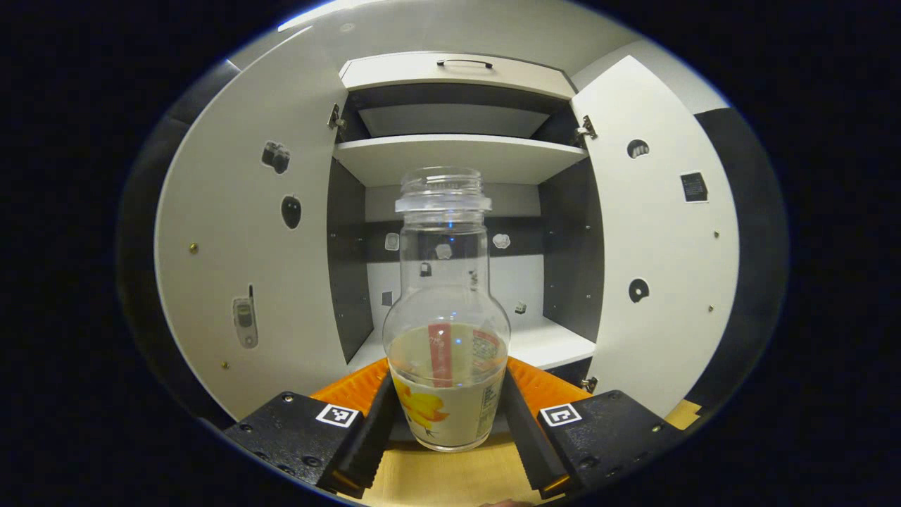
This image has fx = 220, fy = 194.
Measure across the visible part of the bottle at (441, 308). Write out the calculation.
Physical size ≈ 5.3 cm
Opposite edges: (394, 303), (506, 315)
Size in the image = √((506 - 394)² + (315 - 303)²) = 113 px
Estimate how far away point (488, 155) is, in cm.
40.9
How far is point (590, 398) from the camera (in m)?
0.062
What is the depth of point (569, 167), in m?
0.437
